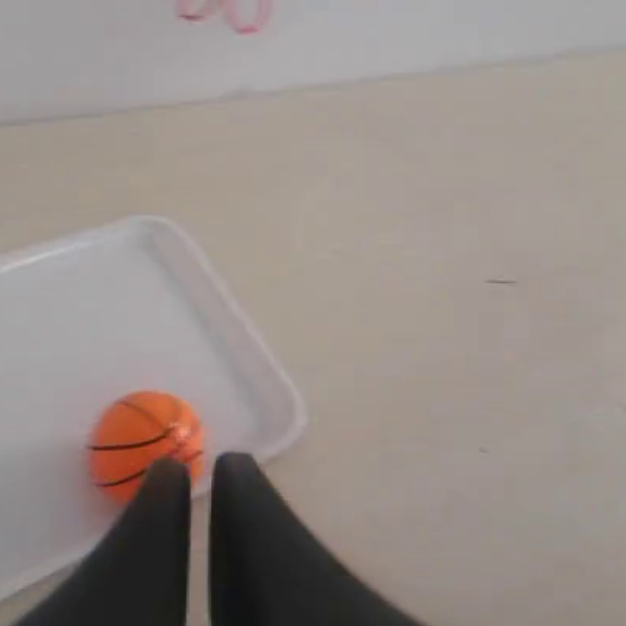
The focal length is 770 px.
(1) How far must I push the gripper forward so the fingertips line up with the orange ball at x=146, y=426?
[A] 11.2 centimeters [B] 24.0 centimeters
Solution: B
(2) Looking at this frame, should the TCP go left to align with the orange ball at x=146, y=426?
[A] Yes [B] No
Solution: A
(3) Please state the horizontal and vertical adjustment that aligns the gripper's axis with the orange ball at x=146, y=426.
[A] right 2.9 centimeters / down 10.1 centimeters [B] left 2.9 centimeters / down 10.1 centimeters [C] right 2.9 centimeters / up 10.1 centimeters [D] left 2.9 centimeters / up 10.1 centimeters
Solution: B
